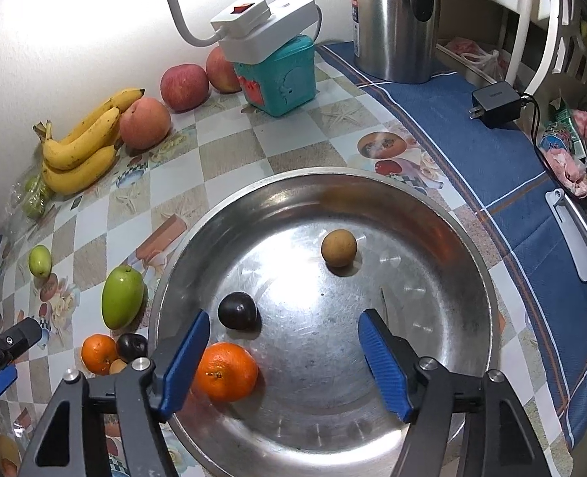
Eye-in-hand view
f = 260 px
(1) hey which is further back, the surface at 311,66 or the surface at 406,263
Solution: the surface at 311,66
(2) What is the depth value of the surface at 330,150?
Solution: 24.5 cm
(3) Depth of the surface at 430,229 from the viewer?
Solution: 17.0 cm
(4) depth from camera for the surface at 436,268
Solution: 17.1 cm
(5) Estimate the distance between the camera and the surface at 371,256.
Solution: 19.0 cm
